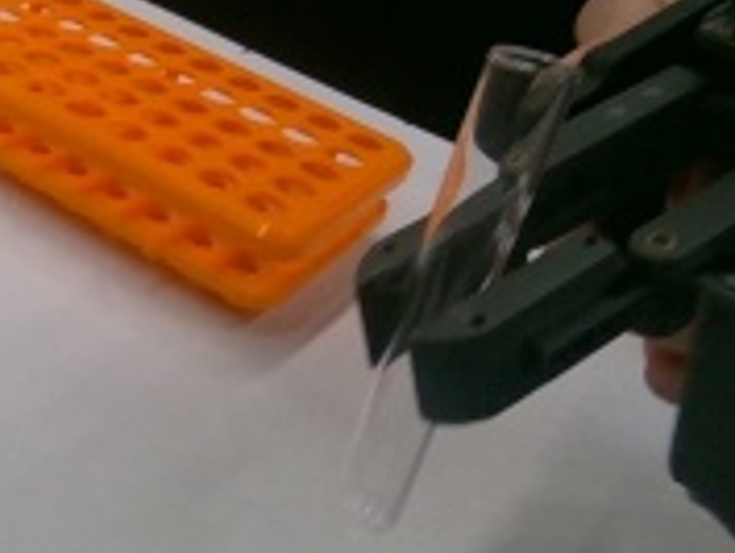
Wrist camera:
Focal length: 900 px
- Judge whether the spot at pixel x=139, y=409 lies more than 20 cm away from the camera. Yes or no?
- Yes
- Judge whether the spot at pixel x=259, y=214 lies more than 20 cm away from the camera. Yes or no?
- Yes
- Judge whether the spot at pixel x=93, y=446 lies more than 70 cm away from the camera. Yes or no?
- No
- Judge whether the spot at pixel x=218, y=430 lies more than 70 cm away from the camera. Yes or no?
- No
